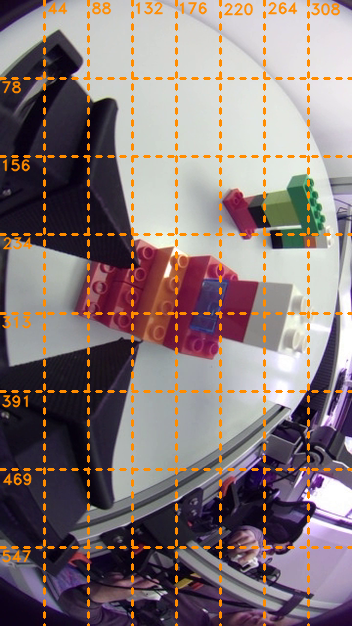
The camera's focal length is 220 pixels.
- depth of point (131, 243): 10.7 centimetres
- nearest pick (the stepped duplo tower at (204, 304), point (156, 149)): the stepped duplo tower at (204, 304)
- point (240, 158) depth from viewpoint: 26.5 centimetres
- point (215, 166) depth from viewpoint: 23.5 centimetres
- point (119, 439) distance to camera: 18.7 centimetres
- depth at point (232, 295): 11.6 centimetres
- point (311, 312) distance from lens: 10.4 centimetres
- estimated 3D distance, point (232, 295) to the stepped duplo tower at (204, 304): 1.9 centimetres
